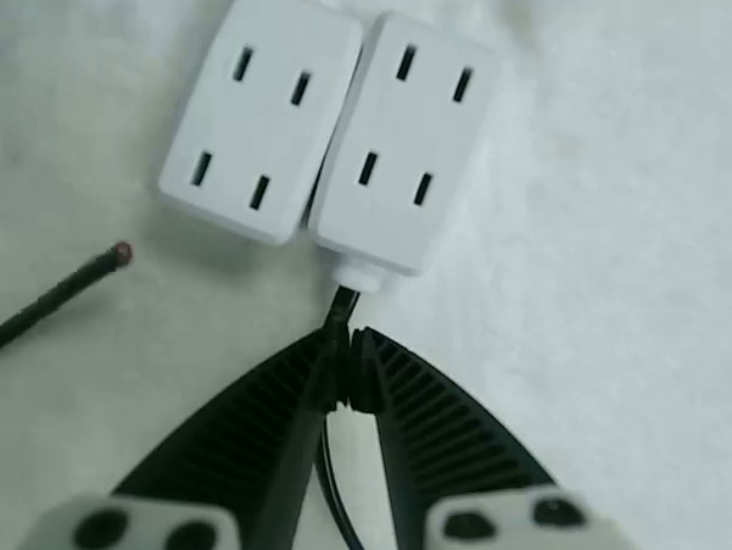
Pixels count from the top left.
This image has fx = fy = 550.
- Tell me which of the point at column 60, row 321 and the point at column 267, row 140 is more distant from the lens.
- The point at column 60, row 321.
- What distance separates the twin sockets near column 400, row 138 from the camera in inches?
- 4.4 inches.
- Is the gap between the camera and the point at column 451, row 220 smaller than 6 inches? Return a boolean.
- True
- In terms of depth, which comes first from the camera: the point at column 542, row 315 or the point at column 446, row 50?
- The point at column 446, row 50.
